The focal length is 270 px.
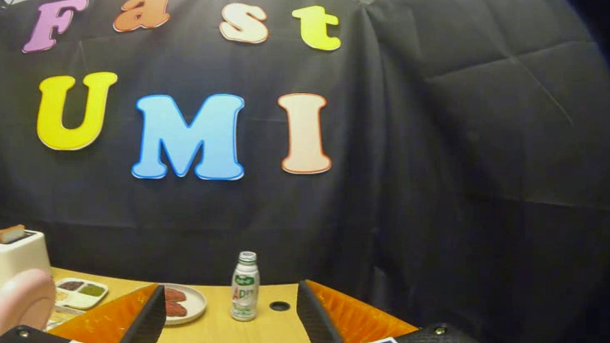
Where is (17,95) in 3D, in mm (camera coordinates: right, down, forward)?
(-1015, -352, 530)

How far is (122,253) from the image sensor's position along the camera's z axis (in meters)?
0.668

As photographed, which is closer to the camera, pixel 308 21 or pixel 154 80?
pixel 154 80

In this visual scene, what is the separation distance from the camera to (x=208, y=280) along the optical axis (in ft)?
2.491

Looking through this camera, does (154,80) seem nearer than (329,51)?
Yes

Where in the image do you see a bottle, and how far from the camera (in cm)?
[244,286], 52.4 cm

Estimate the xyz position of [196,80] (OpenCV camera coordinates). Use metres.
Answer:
(-0.337, -0.345, 0.789)

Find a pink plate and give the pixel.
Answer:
(19, 303)

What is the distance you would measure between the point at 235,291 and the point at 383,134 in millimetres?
768

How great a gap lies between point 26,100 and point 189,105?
25.64 inches

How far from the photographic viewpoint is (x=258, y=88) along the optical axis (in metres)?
0.859

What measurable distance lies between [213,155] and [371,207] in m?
0.584

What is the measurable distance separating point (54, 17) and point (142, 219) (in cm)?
107.6

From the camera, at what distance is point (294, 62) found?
912 millimetres

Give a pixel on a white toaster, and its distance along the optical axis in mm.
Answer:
[12,254], 312 mm

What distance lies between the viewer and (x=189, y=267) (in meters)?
0.742

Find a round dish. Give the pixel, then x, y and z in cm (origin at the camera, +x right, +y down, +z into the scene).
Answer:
[192,303], at (-26.3, 38.4, 56.3)

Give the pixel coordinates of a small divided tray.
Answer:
(81, 293)

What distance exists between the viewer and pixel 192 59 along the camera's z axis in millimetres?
789

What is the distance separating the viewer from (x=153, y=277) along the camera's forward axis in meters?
0.697

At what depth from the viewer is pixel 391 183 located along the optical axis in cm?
93.1
